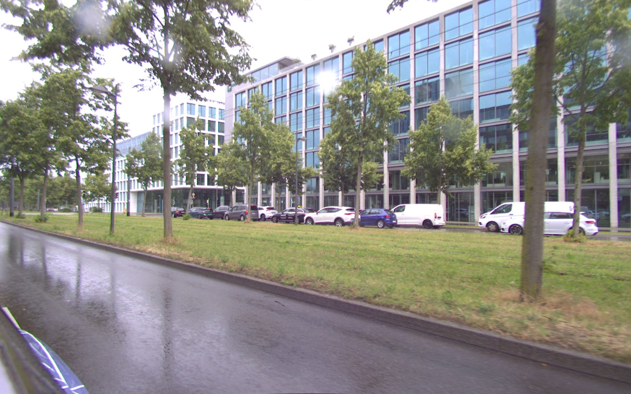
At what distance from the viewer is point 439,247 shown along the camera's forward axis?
432 inches

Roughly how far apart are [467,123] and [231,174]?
3226 centimetres

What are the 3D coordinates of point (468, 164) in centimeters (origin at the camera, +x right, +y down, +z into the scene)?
(1226, -234, 2539)

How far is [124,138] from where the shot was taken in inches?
669

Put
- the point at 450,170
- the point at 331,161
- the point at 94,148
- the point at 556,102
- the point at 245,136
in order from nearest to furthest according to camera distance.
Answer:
the point at 556,102, the point at 94,148, the point at 245,136, the point at 450,170, the point at 331,161

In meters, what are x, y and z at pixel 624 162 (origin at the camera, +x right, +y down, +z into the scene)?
(28.72, -2.96, 30.01)

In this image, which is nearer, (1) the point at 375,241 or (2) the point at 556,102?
(2) the point at 556,102

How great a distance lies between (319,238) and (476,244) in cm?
629

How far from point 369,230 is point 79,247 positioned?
13856 millimetres

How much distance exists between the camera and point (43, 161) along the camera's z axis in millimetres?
25226

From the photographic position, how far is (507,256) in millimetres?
8742

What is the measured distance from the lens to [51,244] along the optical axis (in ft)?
44.3

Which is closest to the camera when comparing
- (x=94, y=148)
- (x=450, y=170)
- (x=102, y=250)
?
(x=102, y=250)

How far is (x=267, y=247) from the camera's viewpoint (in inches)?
445

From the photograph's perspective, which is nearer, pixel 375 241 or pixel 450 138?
pixel 375 241

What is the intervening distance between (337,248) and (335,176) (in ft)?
77.1

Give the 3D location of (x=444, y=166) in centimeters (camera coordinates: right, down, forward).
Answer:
(1158, -250, 2843)

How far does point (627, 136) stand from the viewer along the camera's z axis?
2869 cm

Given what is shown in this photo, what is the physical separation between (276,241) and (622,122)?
1453 centimetres

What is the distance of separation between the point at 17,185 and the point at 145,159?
585 inches

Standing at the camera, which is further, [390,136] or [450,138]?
[450,138]

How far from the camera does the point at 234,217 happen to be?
35.2 metres

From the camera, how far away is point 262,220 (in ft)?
122
